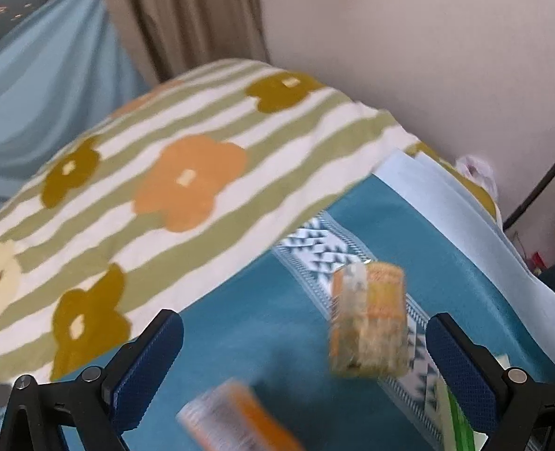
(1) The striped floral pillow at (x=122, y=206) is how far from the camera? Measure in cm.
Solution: About 60.6 centimetres
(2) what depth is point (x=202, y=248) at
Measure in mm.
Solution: About 514 millimetres
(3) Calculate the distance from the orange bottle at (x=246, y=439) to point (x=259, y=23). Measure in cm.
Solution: About 131.4 centimetres
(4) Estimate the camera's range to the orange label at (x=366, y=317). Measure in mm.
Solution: About 169 millimetres
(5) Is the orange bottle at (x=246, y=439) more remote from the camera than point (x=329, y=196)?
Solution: Nope
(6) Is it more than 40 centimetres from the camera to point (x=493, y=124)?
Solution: Yep
